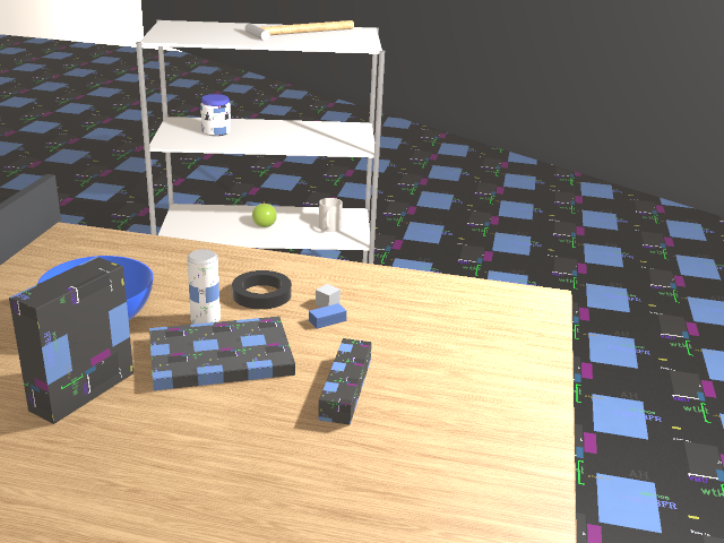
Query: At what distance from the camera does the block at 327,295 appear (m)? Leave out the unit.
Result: 1.57
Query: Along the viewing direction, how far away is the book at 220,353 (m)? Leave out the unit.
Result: 1.40
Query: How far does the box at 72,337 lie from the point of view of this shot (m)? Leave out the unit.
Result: 1.24
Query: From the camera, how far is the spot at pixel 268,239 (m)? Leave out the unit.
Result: 2.58
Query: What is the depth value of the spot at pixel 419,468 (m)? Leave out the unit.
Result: 1.20
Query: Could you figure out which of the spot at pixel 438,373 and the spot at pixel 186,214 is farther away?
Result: spot at pixel 186,214
